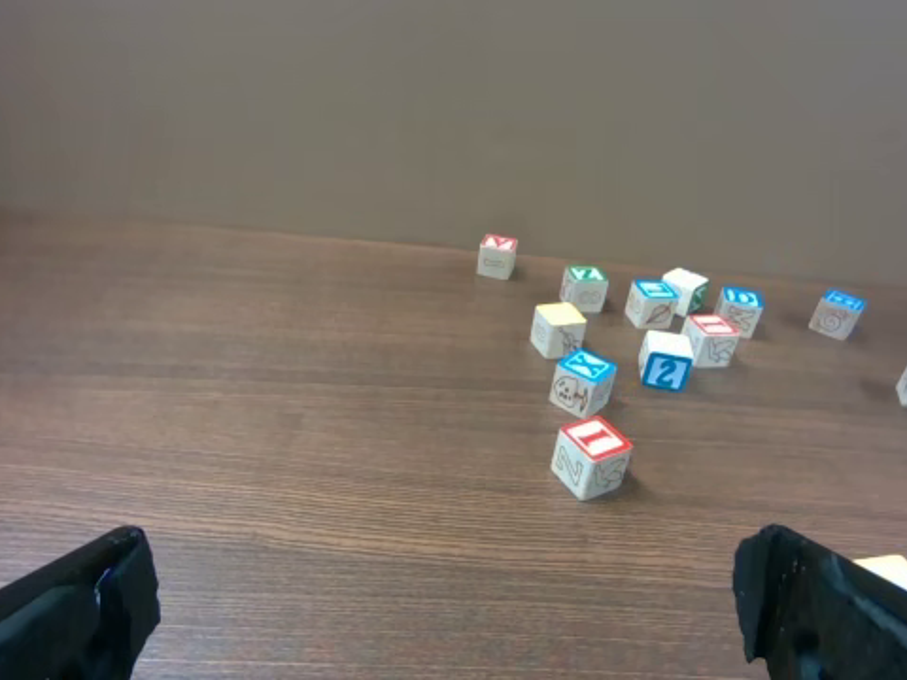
Relative to where the hand is now, is the pale cube seen at (592, 456) left or right?
right
How far to go forward till I'm level with the pale cube seen at (592, 456) in cm? Just the number.
19.5
